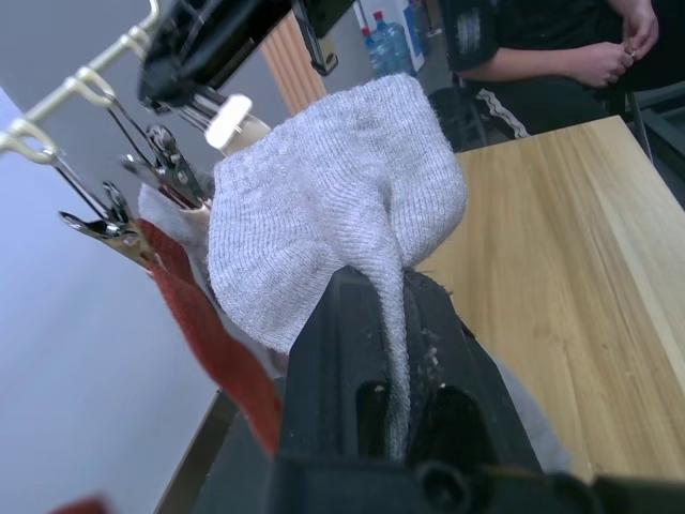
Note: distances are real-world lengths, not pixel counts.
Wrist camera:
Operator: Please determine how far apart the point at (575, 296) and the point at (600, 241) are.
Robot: 6.9 centimetres.
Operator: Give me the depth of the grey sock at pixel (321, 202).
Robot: 10.4 centimetres.
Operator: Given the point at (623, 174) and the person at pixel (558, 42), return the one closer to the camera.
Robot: The point at (623, 174).
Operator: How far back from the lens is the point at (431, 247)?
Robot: 10.1 centimetres.
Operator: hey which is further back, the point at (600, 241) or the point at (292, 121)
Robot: The point at (600, 241).
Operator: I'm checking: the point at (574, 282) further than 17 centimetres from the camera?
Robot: Yes.
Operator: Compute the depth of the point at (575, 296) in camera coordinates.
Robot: 36.1 centimetres.
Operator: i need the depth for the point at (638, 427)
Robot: 26.6 centimetres.
